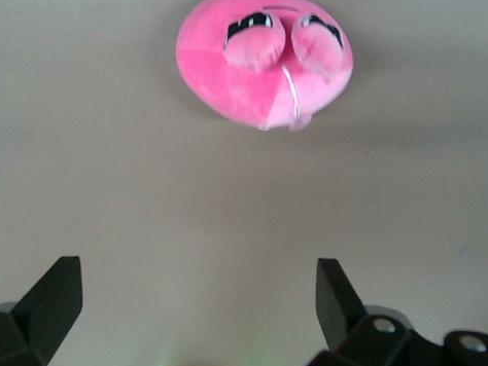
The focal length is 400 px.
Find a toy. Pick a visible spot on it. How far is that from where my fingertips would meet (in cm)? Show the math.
Where the fingertips would meet: pixel (198, 281), depth ≈ 16.4 cm
Toy: pixel (264, 57), depth ≈ 33.7 cm
Forward = object depth − fingertip depth = 33.7 − 16.4 = 17.3 cm
Right of the fingertips ≈ 4.4 cm
Down from the fingertips ≈ -12.5 cm
Total distance = √(forward² + right² + down²) = √(17.3² + 4.4² + (-12.5)²) = 21.8 cm
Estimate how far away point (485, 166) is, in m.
0.544
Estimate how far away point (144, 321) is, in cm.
63.6
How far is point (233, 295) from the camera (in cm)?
61.7
